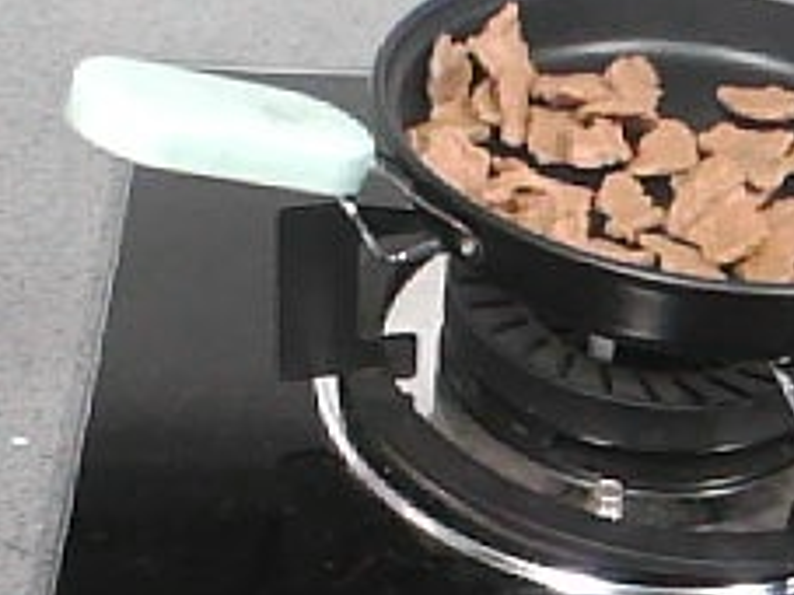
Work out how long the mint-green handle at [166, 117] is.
6.4 centimetres

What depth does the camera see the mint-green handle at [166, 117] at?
33.0 centimetres

